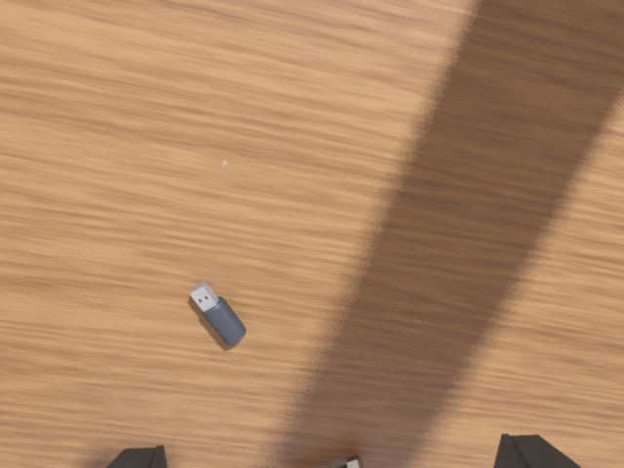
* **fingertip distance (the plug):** 130mm
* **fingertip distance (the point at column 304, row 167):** 131mm
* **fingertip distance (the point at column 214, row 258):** 136mm
